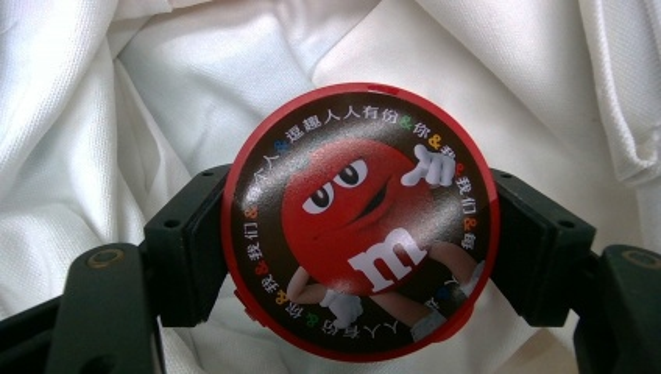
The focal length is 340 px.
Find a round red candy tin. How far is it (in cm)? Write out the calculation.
Position in the image: (359, 214)
Edges: (222, 222), (498, 222)
Apparent size = 498 - 222 = 276 px
Physical size ~ 5.9 cm
Depth = focal length * physical size / apparent size = 340 * 5.9 / 276 = 7.3 cm
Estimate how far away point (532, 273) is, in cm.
7.2
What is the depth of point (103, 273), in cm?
6.2
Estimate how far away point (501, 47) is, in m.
0.119
